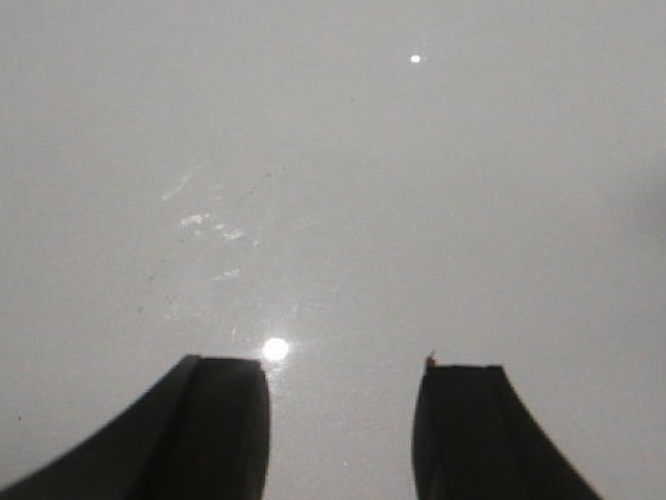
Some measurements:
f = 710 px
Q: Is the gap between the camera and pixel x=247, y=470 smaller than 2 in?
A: no
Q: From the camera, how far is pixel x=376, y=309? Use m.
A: 0.382
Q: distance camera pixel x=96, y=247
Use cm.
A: 40.5
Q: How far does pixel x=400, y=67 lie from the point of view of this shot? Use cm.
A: 51.1
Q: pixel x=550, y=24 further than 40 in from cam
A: no
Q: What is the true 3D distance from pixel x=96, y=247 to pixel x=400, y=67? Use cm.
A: 24.6
